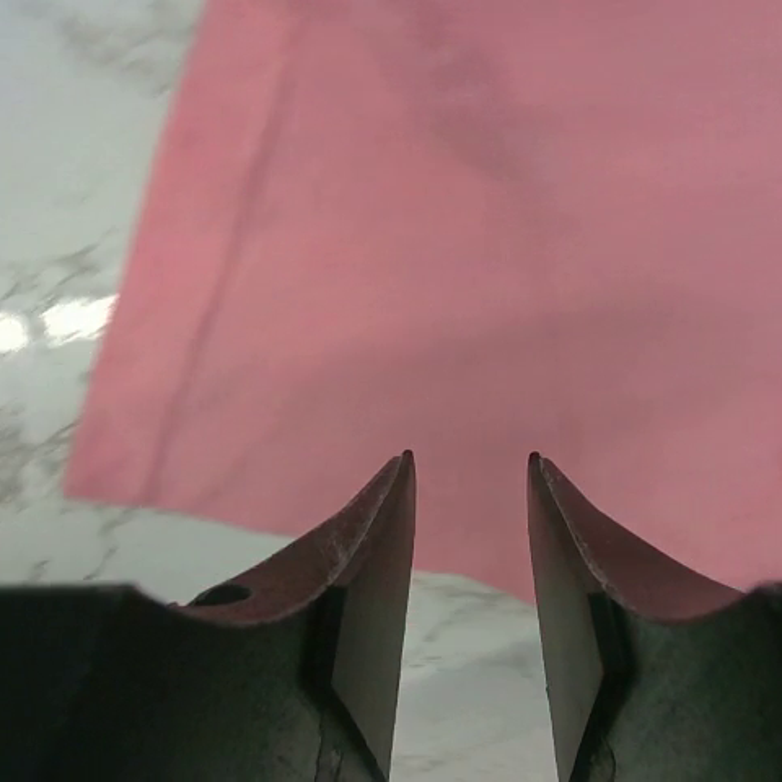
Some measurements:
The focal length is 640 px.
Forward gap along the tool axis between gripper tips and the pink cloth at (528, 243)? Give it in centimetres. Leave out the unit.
9.8
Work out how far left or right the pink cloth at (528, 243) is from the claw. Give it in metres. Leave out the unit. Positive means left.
-0.020
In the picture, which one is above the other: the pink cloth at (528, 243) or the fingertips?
the pink cloth at (528, 243)
